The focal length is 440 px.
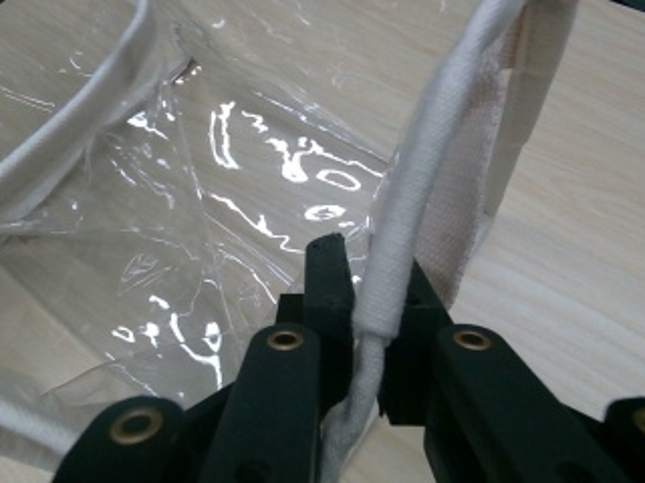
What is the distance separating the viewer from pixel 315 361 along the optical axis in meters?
0.067

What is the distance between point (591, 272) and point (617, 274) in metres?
0.014

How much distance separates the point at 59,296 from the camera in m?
0.252

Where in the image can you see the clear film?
[234, 192]

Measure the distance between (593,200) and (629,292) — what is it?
5.7 centimetres

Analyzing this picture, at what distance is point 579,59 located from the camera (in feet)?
1.006

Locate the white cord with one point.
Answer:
[414, 212]

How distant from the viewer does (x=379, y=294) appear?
0.249 ft

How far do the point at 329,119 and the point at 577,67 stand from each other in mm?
176

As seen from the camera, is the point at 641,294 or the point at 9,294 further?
the point at 9,294

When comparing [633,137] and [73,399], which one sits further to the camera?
[633,137]

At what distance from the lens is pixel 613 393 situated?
21.4 cm

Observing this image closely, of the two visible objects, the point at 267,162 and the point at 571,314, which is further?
the point at 267,162

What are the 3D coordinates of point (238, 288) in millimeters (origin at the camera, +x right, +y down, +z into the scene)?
(-47, 27, 245)

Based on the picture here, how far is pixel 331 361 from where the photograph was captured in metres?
0.080

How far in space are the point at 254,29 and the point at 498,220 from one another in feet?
0.755

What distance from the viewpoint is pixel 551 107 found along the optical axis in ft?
0.953

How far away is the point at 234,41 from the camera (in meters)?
0.331

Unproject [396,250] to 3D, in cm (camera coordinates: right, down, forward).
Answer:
(1.3, 0.2, 7.6)
